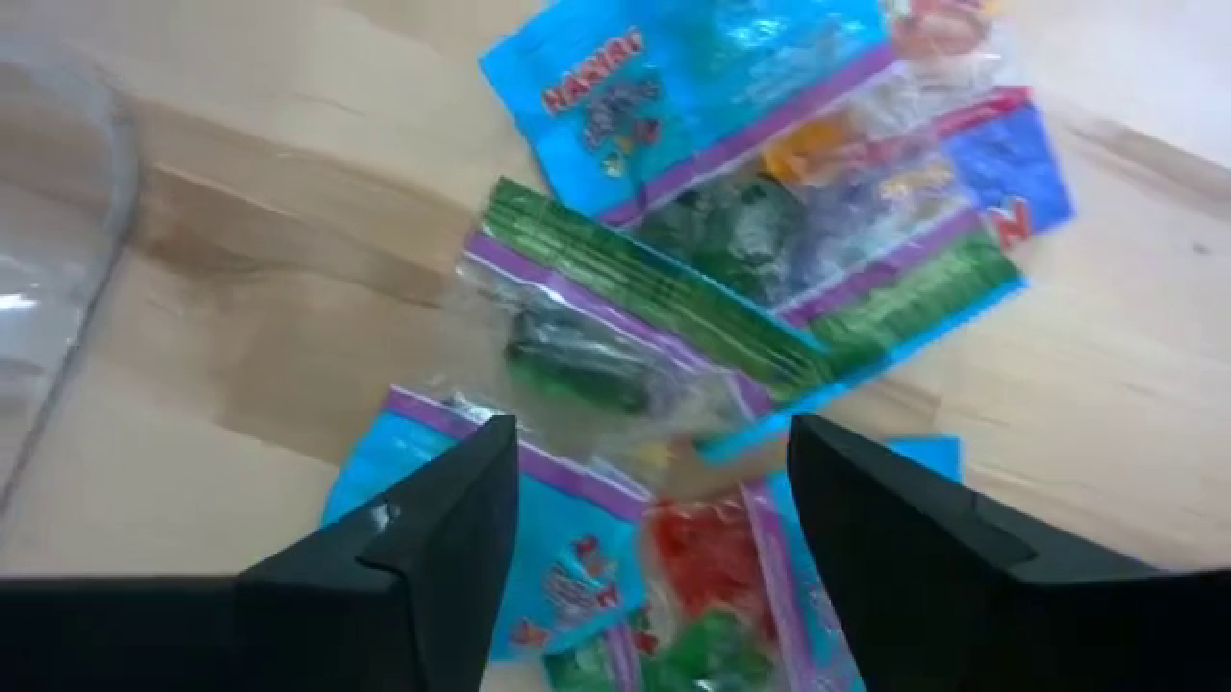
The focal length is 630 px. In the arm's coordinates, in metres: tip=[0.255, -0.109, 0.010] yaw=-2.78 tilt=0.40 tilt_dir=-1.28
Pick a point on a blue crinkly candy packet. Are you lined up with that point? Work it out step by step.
Blue crinkly candy packet: pixel (651, 87)
Where the gripper would land: (659, 435)
Error right in the image ~ -0.003 m
Error up in the image ~ 0.068 m
Image right, in the arm's axes = (cos(yaw), sin(yaw)) = (cos(-2.78), sin(-2.78)) = (-0.935, -0.354)
Image up, in the arm's axes = (-sin(yaw), cos(yaw)) = (0.354, -0.935)
Move = error right * image right + error up * image up = -0.003 * (-0.935, -0.354) + 0.068 * (0.354, -0.935) = (0.027, -0.063) m
Target = tip + move = (0.255, -0.109) + (0.027, -0.063) = (0.282, -0.172) m
Length of the move = sqrt(0.027**2 + (-0.063)**2) = 0.069 m
Lined up (within 0.02 m)? 0.069 >= 0.02, so no
